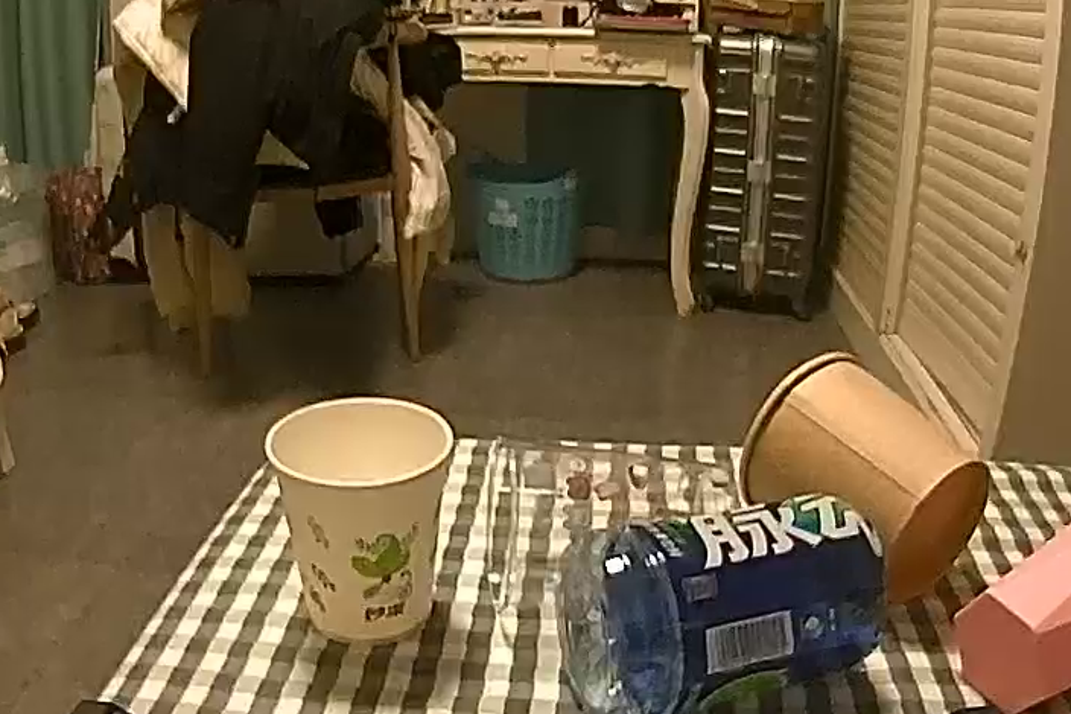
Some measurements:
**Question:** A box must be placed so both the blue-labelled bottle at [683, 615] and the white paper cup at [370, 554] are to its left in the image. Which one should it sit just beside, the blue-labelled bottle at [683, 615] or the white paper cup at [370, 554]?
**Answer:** the blue-labelled bottle

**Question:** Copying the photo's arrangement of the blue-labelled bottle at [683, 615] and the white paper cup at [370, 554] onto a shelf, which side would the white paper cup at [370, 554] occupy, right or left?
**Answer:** left

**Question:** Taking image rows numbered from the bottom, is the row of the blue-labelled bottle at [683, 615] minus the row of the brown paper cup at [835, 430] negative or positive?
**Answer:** negative

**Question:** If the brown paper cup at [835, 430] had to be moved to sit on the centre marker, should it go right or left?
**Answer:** left

